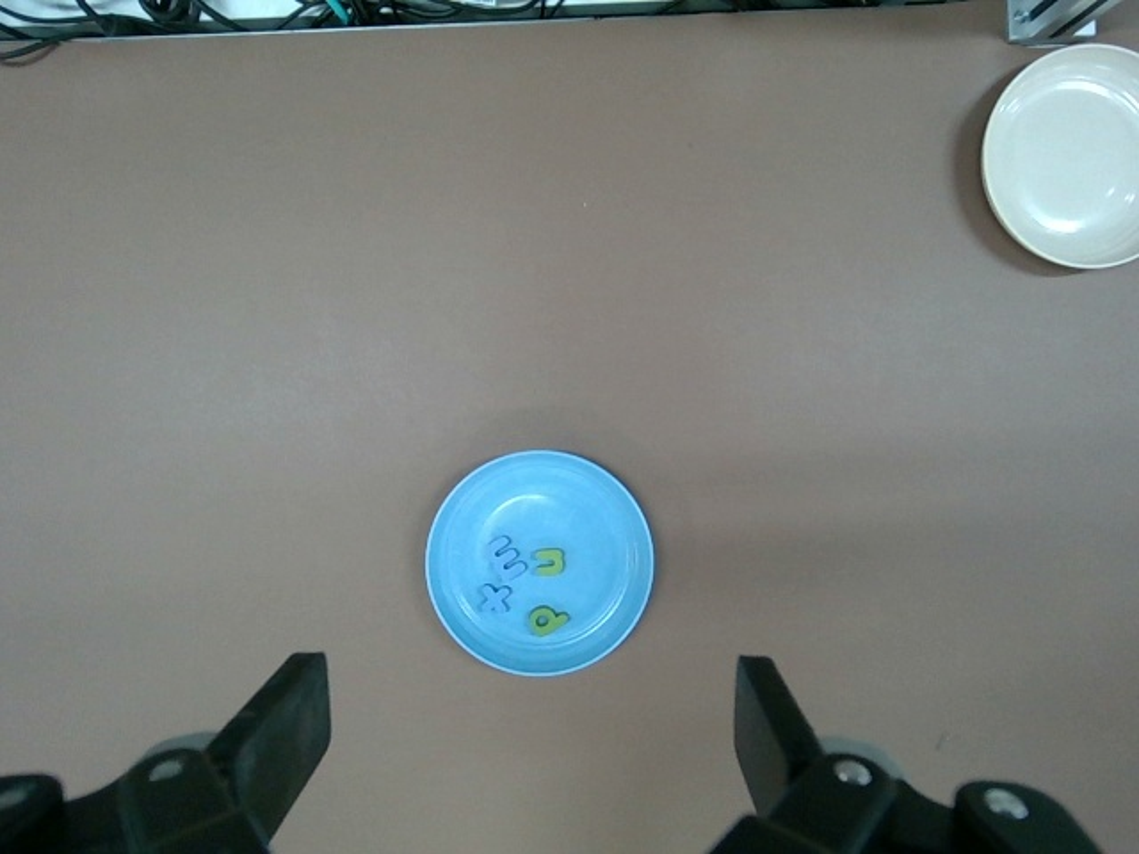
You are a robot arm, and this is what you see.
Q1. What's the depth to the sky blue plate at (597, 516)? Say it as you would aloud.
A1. Six hundred twenty-five millimetres.

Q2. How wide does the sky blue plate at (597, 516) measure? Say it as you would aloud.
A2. Two hundred millimetres.

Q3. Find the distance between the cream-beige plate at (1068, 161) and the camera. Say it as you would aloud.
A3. Six hundred thirty-six millimetres.

